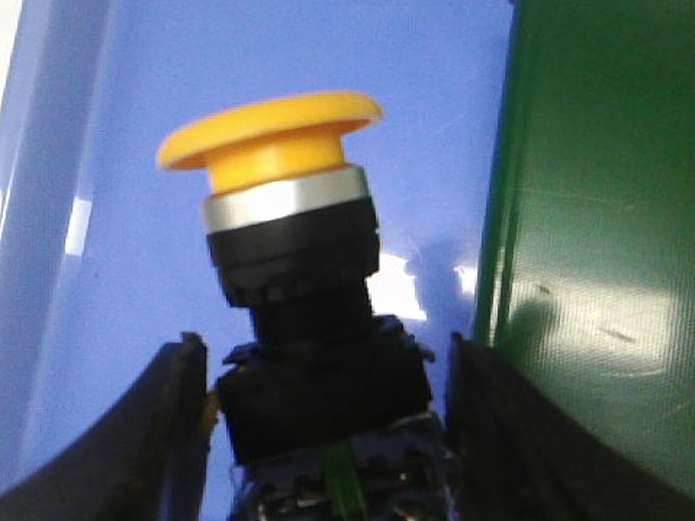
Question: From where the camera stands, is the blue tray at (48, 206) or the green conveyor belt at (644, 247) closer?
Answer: the green conveyor belt

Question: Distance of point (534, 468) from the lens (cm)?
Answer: around 8.6 centimetres

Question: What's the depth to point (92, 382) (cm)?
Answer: around 30.1 centimetres

